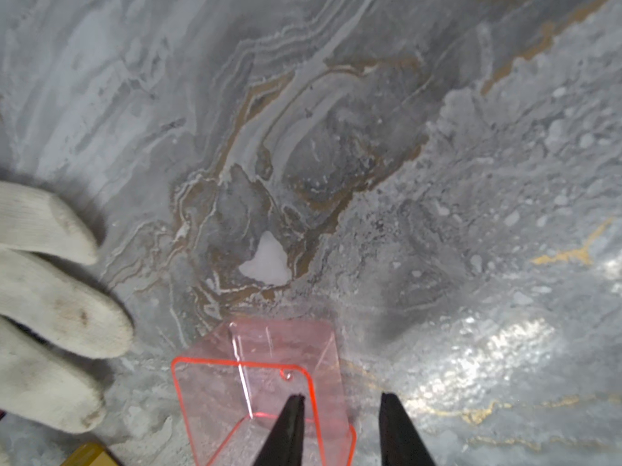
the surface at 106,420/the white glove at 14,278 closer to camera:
the white glove at 14,278
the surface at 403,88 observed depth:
8.4 cm
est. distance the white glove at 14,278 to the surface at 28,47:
9.1 cm
